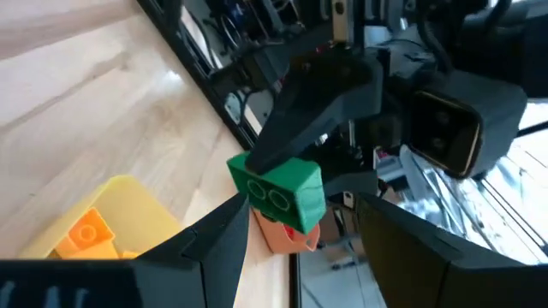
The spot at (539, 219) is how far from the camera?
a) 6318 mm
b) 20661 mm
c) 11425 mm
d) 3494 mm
d
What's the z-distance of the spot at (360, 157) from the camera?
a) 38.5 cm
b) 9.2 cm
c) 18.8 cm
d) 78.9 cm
c
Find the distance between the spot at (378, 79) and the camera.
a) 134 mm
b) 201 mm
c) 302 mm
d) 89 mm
a
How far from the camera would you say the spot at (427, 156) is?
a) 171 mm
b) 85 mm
a
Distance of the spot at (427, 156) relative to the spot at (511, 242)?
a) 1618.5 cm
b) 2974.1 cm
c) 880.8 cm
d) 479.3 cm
d
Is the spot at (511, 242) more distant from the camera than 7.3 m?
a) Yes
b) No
b
